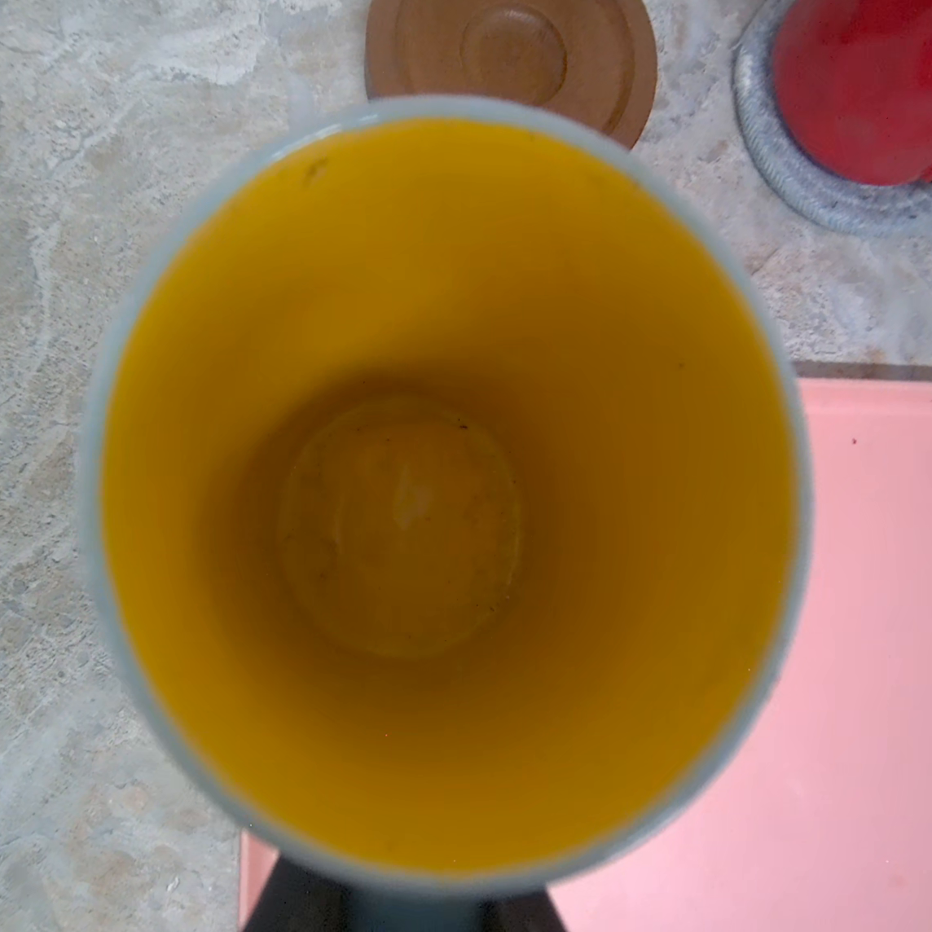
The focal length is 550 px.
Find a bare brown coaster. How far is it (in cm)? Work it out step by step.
Position in the image: (518, 27)
Edge pixels: (373, 3), (656, 57)
Span in the image = sqrt((656 - 373)**2 + (57 - 3)**2) = 288 px
Physical span ~ 10.8 cm
Depth = focal length * physical span / span in the image = 550 * 10.8 / 288 = 20.6 cm
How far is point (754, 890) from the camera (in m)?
0.19
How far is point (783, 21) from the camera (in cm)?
21.3
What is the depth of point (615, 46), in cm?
20.7
